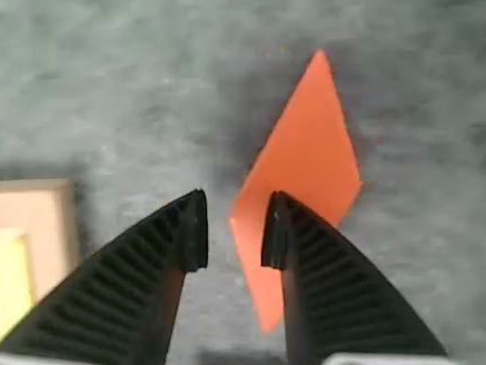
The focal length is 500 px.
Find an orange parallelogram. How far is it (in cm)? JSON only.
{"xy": [306, 159], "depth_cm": 12.6}
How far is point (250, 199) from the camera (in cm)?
12.9
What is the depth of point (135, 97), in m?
0.13
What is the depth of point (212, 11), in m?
0.12
